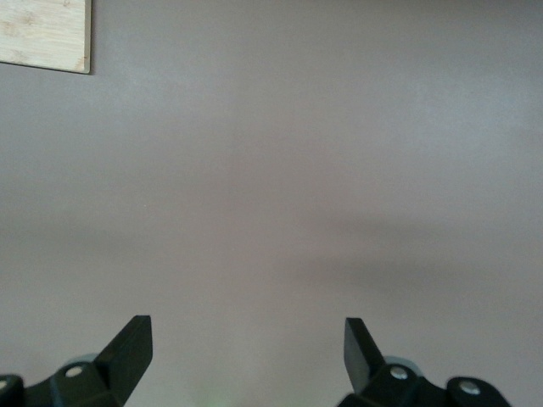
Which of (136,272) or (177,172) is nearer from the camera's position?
(177,172)

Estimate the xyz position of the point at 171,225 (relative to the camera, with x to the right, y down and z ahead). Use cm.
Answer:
(-17.7, 3.7, 57.0)

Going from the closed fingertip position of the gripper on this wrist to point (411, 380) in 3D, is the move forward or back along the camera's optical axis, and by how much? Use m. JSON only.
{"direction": "back", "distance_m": 0.064}

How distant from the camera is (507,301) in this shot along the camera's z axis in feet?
1.97

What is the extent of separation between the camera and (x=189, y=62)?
1.694ft

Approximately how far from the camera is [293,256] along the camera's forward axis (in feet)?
1.91

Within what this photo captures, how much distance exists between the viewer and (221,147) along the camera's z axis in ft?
1.78

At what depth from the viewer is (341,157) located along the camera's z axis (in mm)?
549

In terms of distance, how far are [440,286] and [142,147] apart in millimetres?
578

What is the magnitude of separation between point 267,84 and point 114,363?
48.2cm

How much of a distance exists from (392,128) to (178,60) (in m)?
0.36

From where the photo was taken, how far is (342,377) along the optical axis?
631 millimetres

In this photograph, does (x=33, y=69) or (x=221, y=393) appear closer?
(x=33, y=69)

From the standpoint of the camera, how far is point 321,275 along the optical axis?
0.59 m

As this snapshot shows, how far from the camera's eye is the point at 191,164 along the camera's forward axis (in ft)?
1.80

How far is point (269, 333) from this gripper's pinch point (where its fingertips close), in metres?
0.48

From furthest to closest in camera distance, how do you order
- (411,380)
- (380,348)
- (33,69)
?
(380,348), (33,69), (411,380)

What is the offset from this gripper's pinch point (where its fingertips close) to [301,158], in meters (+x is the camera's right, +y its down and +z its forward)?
(0.057, -0.138, 0.385)

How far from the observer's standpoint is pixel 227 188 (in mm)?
558

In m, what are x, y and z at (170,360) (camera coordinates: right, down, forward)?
(-0.198, 0.298, 0.623)

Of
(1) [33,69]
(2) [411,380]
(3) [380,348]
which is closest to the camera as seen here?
(2) [411,380]

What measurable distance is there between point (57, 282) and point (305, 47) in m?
0.59

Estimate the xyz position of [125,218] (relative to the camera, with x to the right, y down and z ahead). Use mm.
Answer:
(-256, 23, 567)

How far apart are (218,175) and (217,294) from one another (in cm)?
21.7

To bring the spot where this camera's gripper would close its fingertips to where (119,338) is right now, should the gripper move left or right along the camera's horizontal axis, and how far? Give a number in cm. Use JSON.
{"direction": "left", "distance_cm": 4.8}

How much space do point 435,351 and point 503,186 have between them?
0.33 m

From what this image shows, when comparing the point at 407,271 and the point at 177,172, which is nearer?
the point at 177,172
